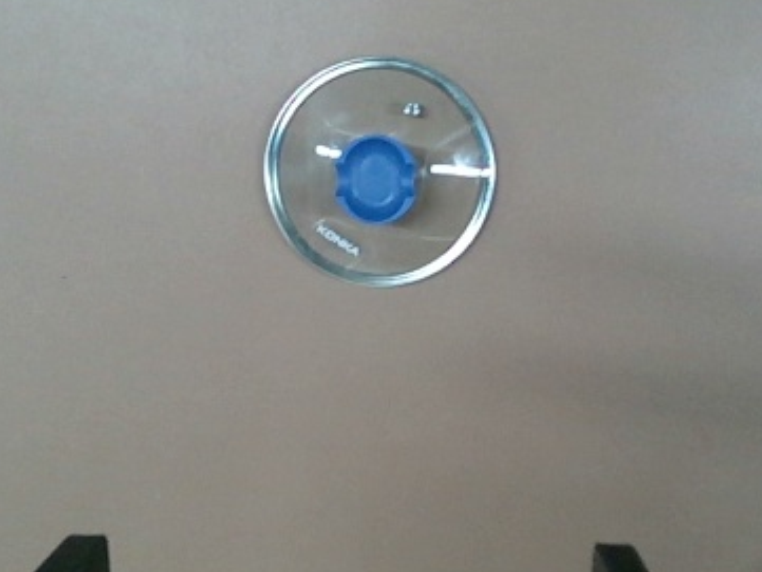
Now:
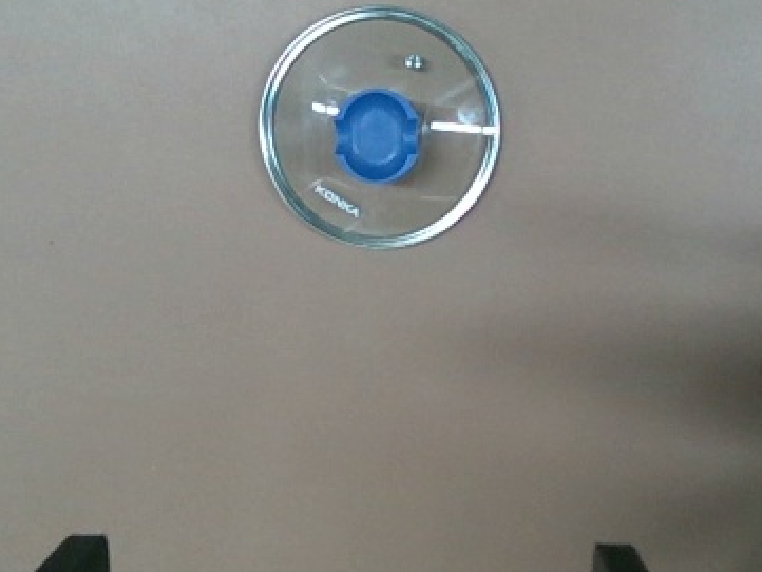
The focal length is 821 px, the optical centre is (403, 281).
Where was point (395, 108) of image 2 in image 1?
[394, 153]
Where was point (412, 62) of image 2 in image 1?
[411, 109]
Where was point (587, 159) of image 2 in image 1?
[579, 202]
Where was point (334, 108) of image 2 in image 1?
[337, 152]
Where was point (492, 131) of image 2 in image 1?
[488, 175]
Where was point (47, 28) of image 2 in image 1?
[66, 75]
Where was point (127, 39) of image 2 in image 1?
[141, 85]
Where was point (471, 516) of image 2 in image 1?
[466, 548]
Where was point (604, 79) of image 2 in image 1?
[595, 126]
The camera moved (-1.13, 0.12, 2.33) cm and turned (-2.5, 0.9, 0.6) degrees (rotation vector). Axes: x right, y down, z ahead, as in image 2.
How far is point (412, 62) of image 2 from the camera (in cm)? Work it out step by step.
Same point in image 1: (411, 109)
Lens distortion: small
With the camera's turn undone = (411, 109) rotated by (2.5, -0.9, -0.6) degrees = (396, 71)
Parallax in x = 396 - 412 = -16 px
Pixels from centre = 396 - 403 = -7 px
Depth = (focal length * move right - pixels from centre * move ahead) / parallax = (821 * (-1.13) - (-7) * 2.33) / (-16) = (-927.73 - (-16.31)) / (-16) = -911.42 / (-16) = 57.0 cm
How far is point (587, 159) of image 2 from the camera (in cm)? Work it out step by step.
Same point in image 1: (579, 202)
Lens distortion: small
With the camera's turn undone = (579, 202) rotated by (2.5, -0.9, -0.6) degrees = (565, 164)
Parallax in x = 565 - 587 = -22 px
Pixels from centre = 565 - 403 = 162 px
Depth = (focal length * move right - pixels from centre * move ahead) / parallax = (821 * (-1.13) - 162 * 2.33) / (-22) = (-927.73 - 377.46) / (-22) = -1305.19 / (-22) = 59.3 cm
